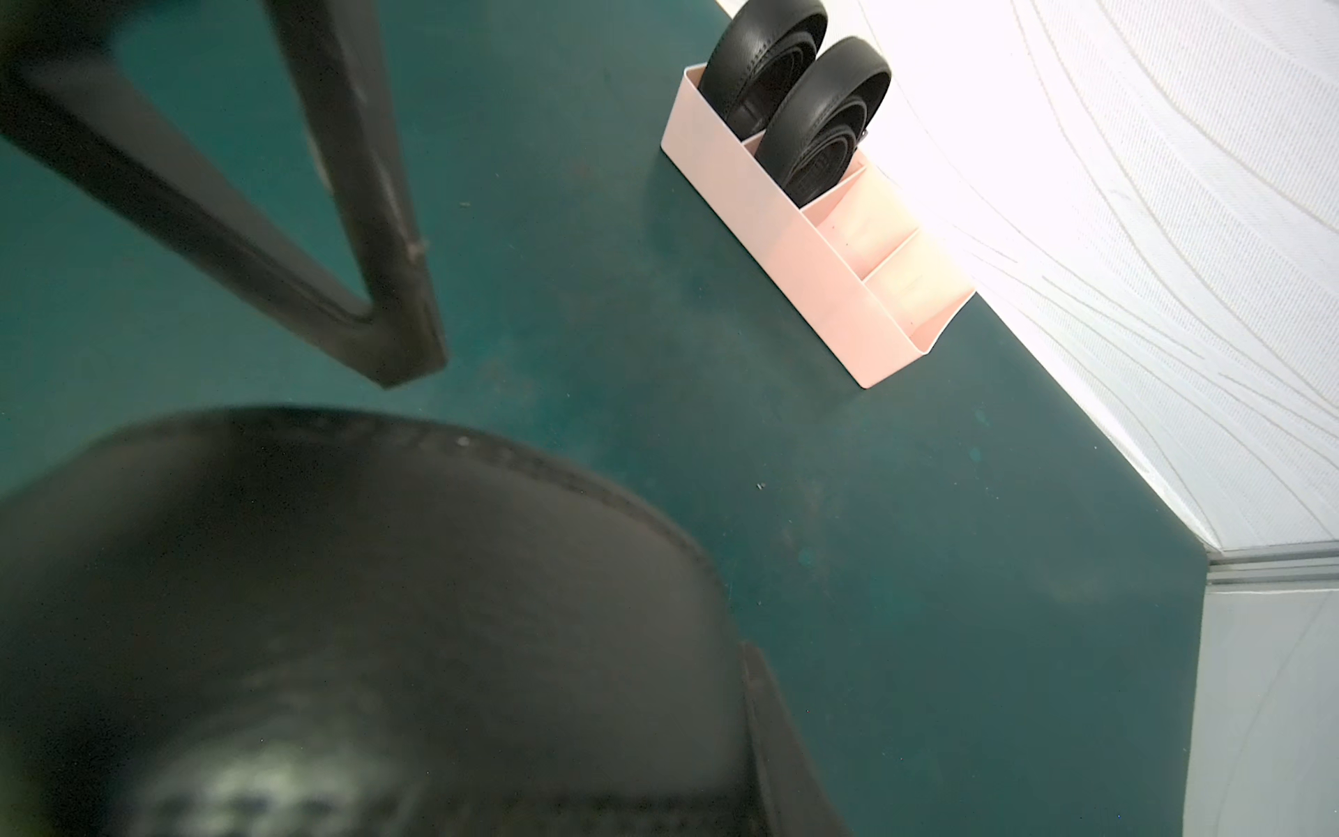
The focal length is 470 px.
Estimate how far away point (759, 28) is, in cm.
36.0
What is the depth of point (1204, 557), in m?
0.551
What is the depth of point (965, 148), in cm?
50.5
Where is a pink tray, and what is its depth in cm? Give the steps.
Position in the image: (816, 251)
Edge pixels: (753, 255), (866, 160)
Span in the image = √((866 - 753)² + (255 - 160)²) = 148 px
Physical span ≈ 14.0 cm
Depth = focal length × physical span / span in the image = 470 × 14.0 / 148 = 44.5 cm
